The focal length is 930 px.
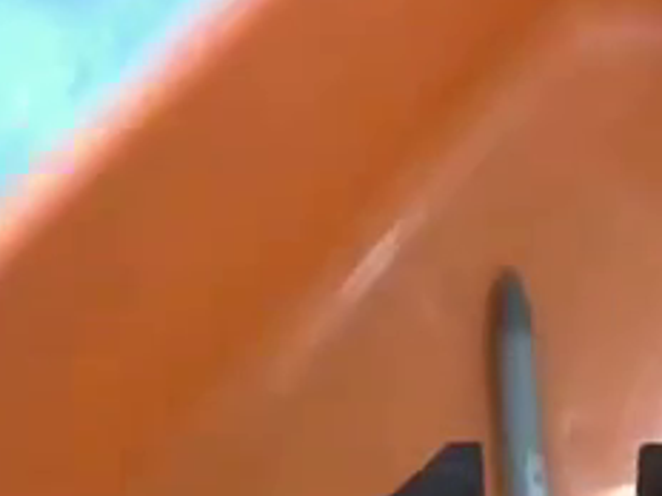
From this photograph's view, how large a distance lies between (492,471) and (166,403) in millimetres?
61

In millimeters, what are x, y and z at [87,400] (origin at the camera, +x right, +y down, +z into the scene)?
(-35, 23, 143)

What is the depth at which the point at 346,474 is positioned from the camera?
0.567 feet

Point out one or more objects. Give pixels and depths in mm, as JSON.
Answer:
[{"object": "grey crayon", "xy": [523, 494], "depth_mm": 165}]

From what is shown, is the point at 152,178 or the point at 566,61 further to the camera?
the point at 566,61

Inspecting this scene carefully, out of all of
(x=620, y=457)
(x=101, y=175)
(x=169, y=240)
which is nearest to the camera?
(x=101, y=175)

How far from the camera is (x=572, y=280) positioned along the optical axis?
185 millimetres

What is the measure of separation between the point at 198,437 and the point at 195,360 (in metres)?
0.02

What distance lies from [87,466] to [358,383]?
0.169 ft

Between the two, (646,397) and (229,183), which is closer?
(229,183)

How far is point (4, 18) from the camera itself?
0.705ft

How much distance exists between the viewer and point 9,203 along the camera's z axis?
0.11m

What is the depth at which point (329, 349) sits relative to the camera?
0.18 m

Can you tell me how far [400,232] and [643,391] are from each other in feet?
0.19

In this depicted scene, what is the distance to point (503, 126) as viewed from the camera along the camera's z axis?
195 mm

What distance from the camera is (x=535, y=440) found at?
0.557ft

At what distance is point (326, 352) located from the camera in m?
0.18

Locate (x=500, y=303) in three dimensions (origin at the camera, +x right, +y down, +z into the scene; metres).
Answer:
(0.034, 0.011, 0.181)
